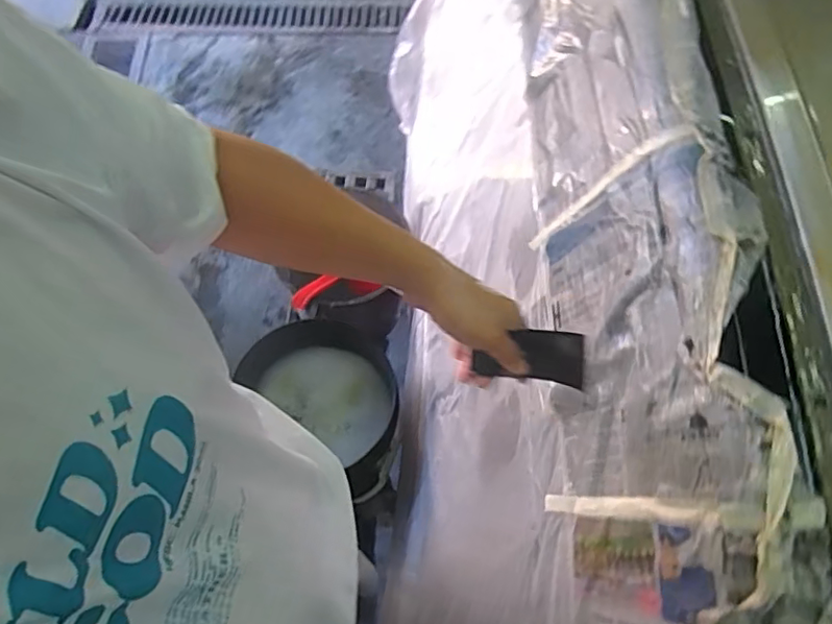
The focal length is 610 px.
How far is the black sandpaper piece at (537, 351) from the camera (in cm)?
55.3
